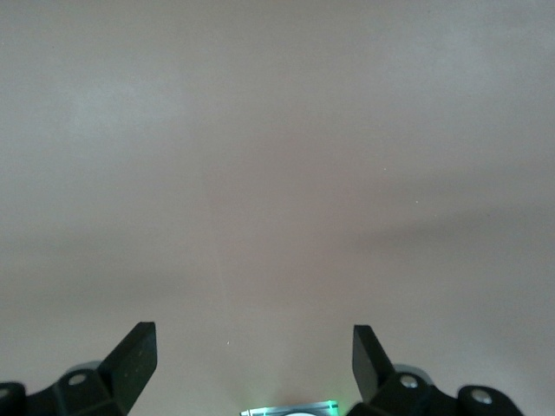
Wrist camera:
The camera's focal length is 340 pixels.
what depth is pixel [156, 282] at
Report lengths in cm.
59.6cm
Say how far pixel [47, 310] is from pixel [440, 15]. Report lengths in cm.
82.9cm
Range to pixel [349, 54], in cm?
51.0cm
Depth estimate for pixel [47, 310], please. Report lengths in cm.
61.1cm
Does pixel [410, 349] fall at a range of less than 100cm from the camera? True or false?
True
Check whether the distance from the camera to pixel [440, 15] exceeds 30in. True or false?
False
